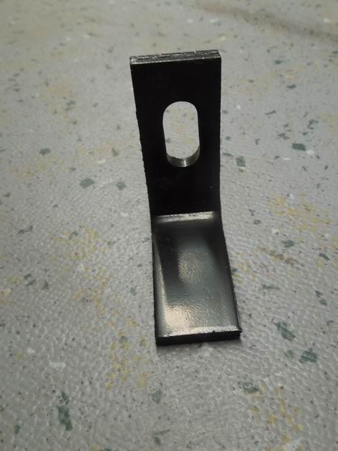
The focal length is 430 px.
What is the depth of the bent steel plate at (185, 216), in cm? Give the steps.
Opposite edges: (174, 52), (202, 341)
Actual size: about 10.5 cm
Size in the image = sqrt((202 - 174)^2 + (341 - 52)^2) = 290 px
Distance from the camera = focal length * actual size / size in the image = 430 * 10.5 / 290 = 15.6 cm
